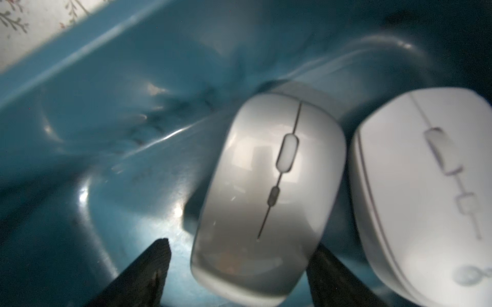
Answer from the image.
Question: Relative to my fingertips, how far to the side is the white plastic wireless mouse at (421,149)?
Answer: That's 7.2cm right.

